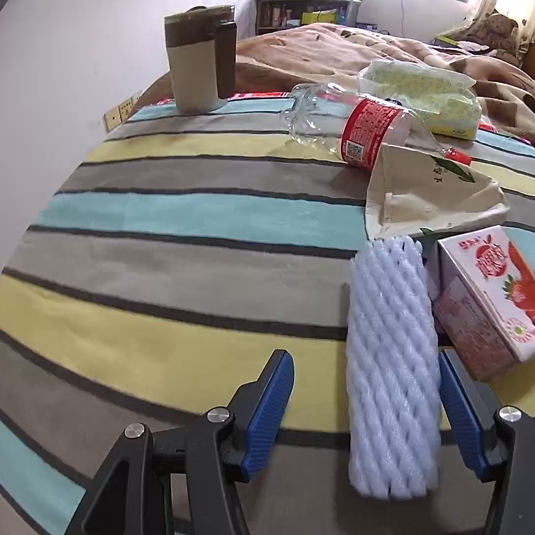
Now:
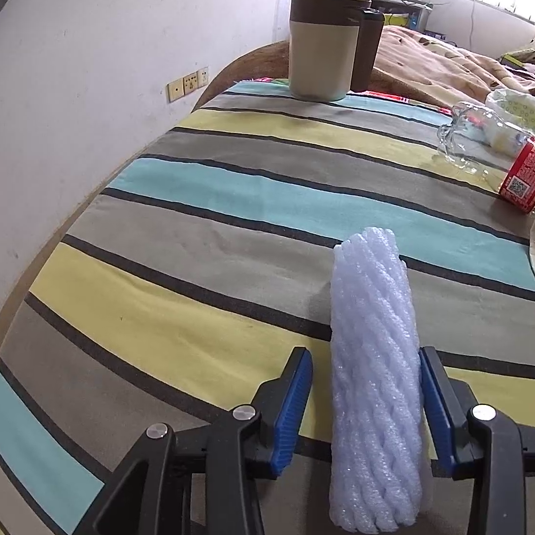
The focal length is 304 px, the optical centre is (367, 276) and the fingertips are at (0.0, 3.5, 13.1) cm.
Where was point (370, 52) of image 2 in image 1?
[231, 61]
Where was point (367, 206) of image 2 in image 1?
[203, 200]
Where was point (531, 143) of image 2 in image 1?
[363, 103]
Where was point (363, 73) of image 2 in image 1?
[229, 81]
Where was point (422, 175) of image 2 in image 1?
[268, 161]
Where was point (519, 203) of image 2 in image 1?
[364, 166]
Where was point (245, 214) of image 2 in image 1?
[111, 227]
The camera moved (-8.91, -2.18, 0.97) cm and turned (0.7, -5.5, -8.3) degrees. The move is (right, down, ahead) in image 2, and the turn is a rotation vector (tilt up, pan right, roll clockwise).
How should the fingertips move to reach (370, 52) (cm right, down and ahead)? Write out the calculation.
Match in image 1: (231, 61)
Lens distortion: too large to triangulate
Depth ≈ 23.3 cm
Right of the camera ≈ 0.4 cm
Down from the camera ≈ -21.4 cm
Offset = (right, down, depth) - fingertips = (0.4, -21.4, 23.3) - (0.0, 3.5, 13.1) = (0.4, -24.9, 10.2) cm
Between the fingers? no
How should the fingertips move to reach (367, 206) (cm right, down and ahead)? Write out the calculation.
Match in image 1: (203, 200)
Lens distortion: too large to triangulate
Depth ≈ 18.9 cm
Right of the camera = (x - centre x) · depth / focal length = (367 - 367) · 18.9 / 304 = 0.0 cm
Down from the camera = (y - centre y) · depth / focal length = (206 - 276) · 18.9 / 304 = -4.4 cm
Offset = (right, down, depth) - fingertips = (0.0, -4.4, 18.9) - (0.0, 3.5, 13.1) = (0.0, -7.9, 5.8) cm
Between the fingers? no
